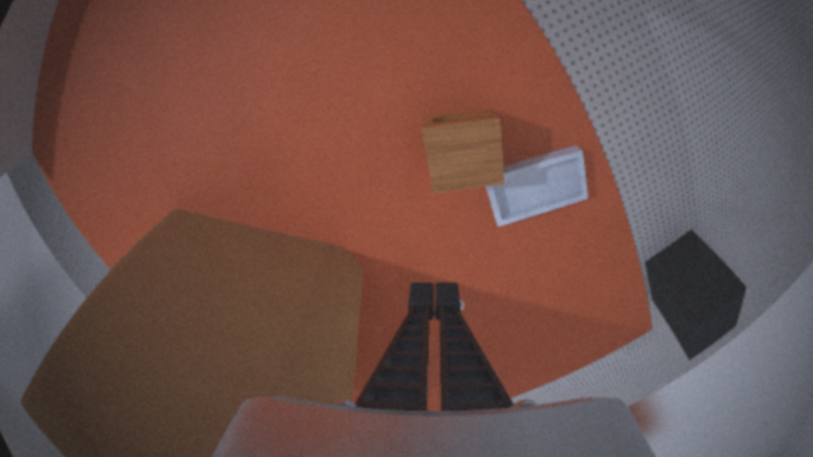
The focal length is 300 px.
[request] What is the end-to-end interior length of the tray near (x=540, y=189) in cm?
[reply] 10
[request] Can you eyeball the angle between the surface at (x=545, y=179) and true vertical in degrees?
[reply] 90
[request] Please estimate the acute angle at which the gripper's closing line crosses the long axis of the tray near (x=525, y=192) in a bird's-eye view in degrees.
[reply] 20
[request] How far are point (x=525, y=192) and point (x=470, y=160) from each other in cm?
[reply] 10
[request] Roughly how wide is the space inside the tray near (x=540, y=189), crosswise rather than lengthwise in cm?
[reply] 5
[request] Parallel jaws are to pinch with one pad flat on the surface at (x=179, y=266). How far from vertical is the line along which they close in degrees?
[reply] 90
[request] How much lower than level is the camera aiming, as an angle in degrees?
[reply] 57
